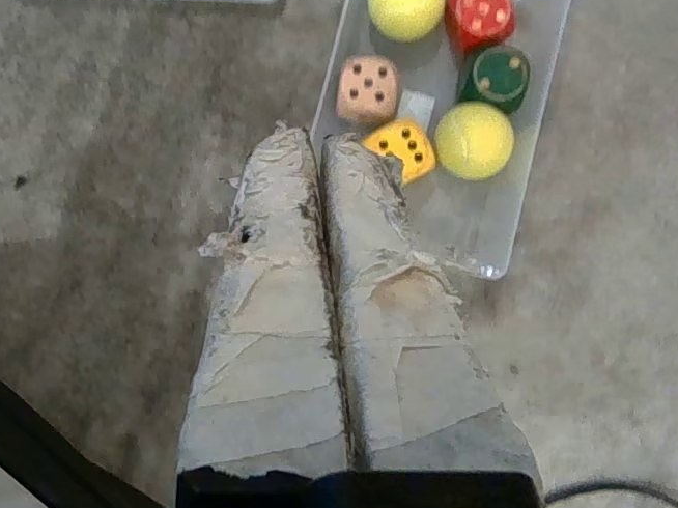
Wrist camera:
With pixel x growing to the right, is the x of the beige die located at (367, 88) minus the x of the red die located at (479, 11) negative or positive? Negative.
Someone sees this photo reflected in a mirror. Which half, right or left, should they look at to find the red die located at (479, 11)? Left.
If someone pokes the left side of the dark green die located at (495, 79) from the camera's perspective, does it slide farther or closer with respect to the beige die located at (367, 88)? Farther.
